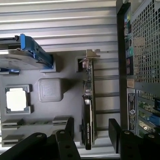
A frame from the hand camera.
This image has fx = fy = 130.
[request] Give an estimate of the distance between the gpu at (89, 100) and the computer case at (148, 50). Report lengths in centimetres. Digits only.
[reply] 12.0
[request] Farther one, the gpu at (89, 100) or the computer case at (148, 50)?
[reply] gpu
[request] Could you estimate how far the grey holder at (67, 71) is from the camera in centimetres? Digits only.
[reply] 29.2
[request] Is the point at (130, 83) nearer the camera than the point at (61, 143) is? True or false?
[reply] false
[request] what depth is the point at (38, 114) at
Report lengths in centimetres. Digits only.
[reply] 29.2
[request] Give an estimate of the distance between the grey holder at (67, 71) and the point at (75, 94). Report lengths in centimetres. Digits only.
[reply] 5.3
